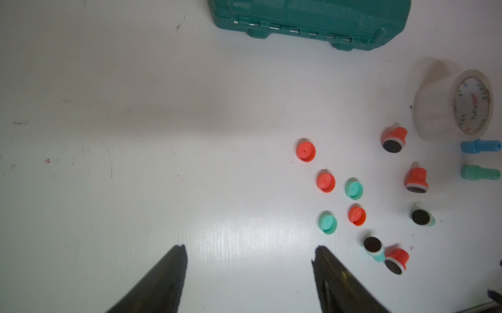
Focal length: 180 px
### How far to the left or right of where the gripper is pointing is the tool case at column 359, row 24? (Unit: m) Answer in a sentence.
It's 0.128 m right.

### Distance, please: fingertips to the red cap at column 306, row 149. (Unit: m) Answer in a sentence.
It measures 0.179 m.

### Give me the depth of the tool case at column 359, row 24. (Unit: m) Tell me briefly.
Roughly 0.204 m from the viewpoint.

